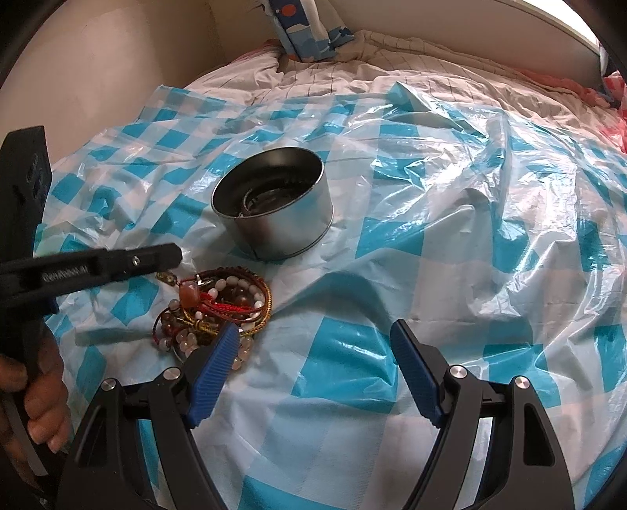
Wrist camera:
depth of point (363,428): 10 cm.
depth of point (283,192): 23 cm.
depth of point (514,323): 11 cm.
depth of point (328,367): 13 cm.
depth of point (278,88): 54 cm.
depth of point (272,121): 40 cm.
